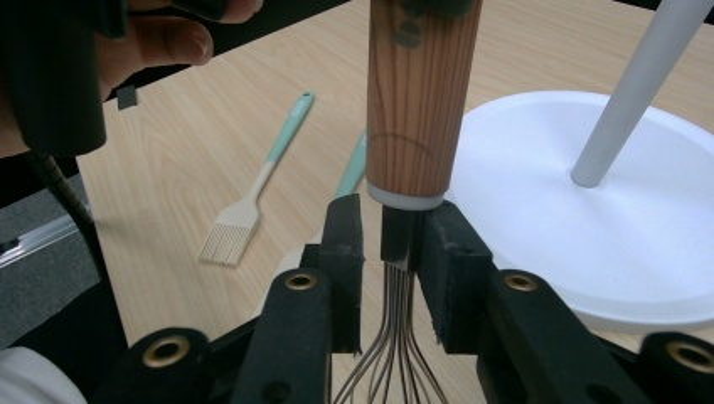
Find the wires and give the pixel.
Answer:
(391, 361)

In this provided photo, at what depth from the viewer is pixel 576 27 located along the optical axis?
0.41m

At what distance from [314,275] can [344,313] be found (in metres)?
0.01

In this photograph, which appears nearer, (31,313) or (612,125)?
(612,125)

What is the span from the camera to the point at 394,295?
8.9cm

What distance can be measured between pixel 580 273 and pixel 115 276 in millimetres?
299

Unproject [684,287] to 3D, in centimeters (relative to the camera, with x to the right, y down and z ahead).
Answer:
(17.6, 4.6, 19.5)

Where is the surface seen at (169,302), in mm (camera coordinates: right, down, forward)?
(-121, 65, 236)

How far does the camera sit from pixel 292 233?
0.26 meters

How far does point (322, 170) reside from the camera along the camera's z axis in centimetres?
30.0

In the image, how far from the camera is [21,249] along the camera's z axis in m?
1.11

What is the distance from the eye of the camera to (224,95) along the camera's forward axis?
395 mm

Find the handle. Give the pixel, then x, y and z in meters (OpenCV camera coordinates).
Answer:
(416, 101), at (0.012, -0.020, 0.074)

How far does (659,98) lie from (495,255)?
235 mm

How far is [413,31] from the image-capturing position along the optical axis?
70 mm

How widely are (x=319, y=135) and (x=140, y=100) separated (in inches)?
9.01

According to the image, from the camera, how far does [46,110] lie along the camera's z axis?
115 mm

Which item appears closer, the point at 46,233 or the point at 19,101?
the point at 19,101

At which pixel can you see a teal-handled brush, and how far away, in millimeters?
(253, 197), 283 millimeters

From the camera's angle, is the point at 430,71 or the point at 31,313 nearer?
the point at 430,71
